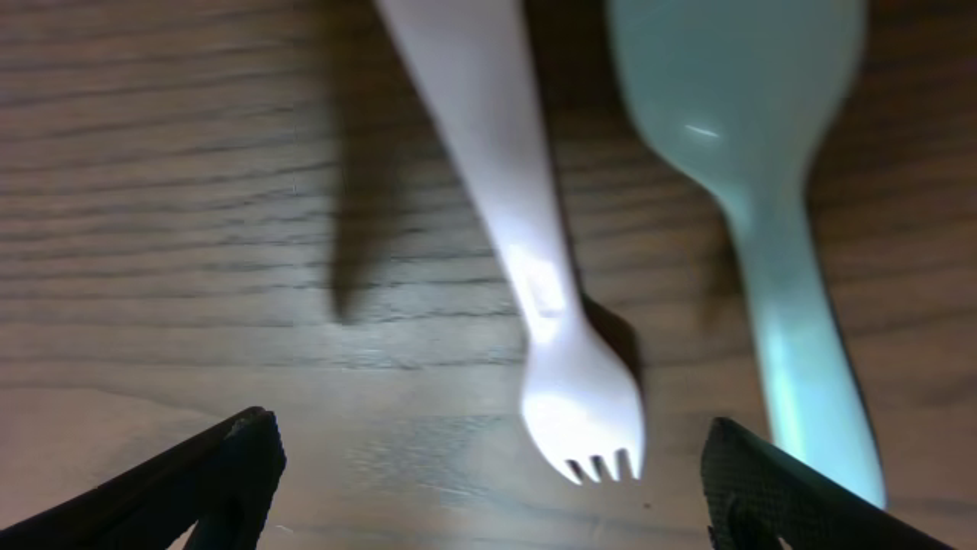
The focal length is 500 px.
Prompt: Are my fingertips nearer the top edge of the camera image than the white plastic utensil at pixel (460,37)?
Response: No

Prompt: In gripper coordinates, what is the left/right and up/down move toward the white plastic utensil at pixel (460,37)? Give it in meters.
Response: Left: 0.004 m, then up: 0.073 m

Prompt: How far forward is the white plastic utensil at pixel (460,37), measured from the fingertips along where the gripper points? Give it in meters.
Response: Roughly 0.019 m

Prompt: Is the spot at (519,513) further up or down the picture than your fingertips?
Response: Down

